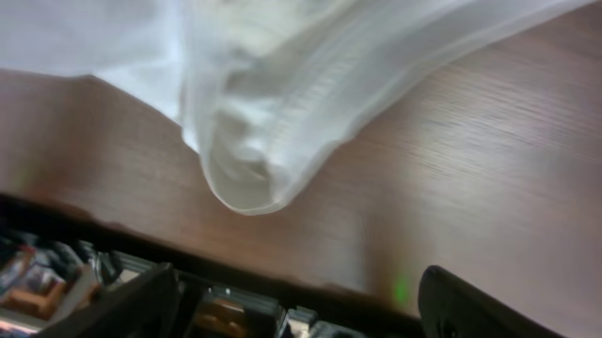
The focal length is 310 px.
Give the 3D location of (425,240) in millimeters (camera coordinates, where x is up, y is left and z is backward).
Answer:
(-57, -99, -237)

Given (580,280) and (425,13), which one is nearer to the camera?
(425,13)

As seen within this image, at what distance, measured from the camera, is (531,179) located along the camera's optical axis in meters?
0.171

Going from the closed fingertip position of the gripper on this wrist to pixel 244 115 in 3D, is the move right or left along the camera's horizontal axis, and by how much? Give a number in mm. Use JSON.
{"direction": "left", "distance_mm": 32}

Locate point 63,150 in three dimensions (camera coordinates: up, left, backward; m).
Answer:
(0.015, 0.199, -0.257)

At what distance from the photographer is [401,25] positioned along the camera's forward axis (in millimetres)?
128

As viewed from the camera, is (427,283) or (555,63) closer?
(427,283)

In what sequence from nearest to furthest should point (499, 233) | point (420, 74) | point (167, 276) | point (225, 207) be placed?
point (167, 276) → point (420, 74) → point (499, 233) → point (225, 207)

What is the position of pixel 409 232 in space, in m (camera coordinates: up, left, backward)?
(-0.050, -0.085, -0.233)

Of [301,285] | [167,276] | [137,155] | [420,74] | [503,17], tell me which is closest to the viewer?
[167,276]

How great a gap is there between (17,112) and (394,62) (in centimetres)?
27.4

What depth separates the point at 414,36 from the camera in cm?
13.0

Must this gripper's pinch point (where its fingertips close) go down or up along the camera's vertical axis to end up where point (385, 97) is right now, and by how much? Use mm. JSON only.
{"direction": "up", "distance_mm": 71}

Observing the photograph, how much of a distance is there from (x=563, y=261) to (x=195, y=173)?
0.280 metres

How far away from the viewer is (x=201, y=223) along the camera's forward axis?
0.297 m

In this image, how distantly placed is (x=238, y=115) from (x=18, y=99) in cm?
17.3

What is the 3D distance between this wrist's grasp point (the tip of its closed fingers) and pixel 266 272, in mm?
271

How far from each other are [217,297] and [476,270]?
281mm

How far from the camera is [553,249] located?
211 millimetres

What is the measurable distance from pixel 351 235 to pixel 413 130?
11.8cm

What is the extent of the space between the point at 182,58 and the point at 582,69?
7.23 inches

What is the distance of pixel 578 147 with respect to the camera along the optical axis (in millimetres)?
151

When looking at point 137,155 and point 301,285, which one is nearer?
point 137,155

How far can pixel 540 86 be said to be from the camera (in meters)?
0.133

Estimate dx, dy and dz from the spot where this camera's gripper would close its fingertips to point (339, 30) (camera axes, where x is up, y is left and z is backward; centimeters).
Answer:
(9.6, -1.8, -4.0)

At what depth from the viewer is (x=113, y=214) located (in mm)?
326

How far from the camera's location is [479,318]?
0.065 m
